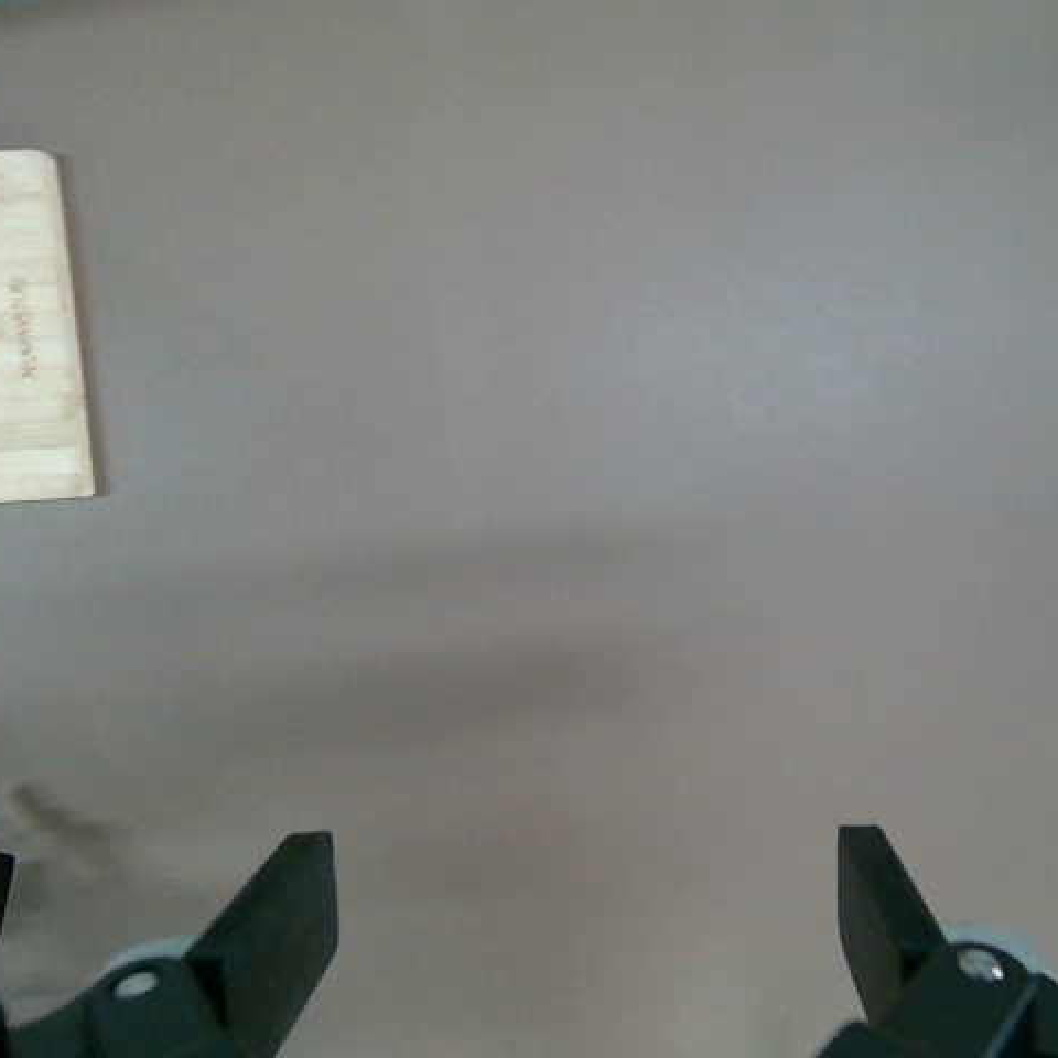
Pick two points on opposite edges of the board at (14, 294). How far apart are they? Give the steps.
True size ~ 24.1 cm
Endpoints: (14, 150), (14, 499)
Size in pixels = 499 - 150 = 349 px
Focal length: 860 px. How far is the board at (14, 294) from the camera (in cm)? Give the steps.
Distance = focal length * true size / size in pixels = 860 * 24.1 / 349 = 59.4 cm
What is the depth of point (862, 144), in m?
0.590
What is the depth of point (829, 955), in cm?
65.6
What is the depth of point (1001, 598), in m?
0.624
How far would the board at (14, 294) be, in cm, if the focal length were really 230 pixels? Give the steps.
Distance = focal length * true size / size in pixels = 230 * 24.1 / 349 = 15.9 cm
